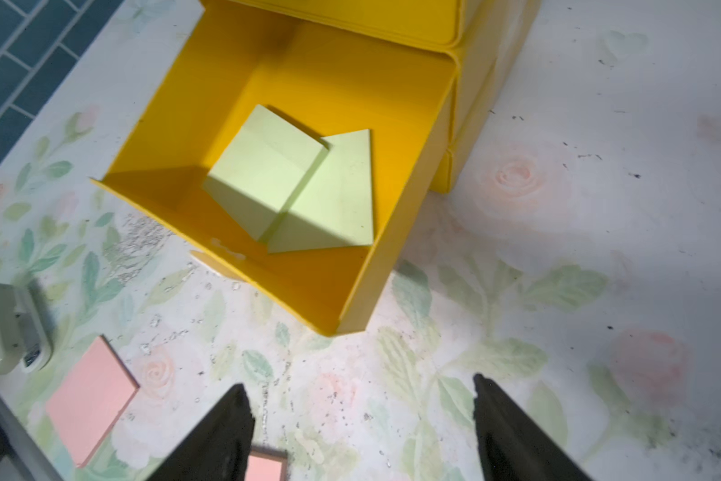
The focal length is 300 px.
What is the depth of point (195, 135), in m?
0.240
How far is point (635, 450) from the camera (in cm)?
19.2
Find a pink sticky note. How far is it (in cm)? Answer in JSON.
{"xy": [92, 397], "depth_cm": 29.5}
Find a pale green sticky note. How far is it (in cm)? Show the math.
Location: (264, 169)
Endpoints: (231, 216), (293, 125)
Size in pixels = sqrt((293 - 231)^2 + (216 - 125)^2) = 110 px
Real size ≈ 7.8 cm
Distance from the camera = focal length * real size / size in pixels = 300 * 7.8 / 110 = 21.3 cm
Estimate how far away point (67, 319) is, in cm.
33.7
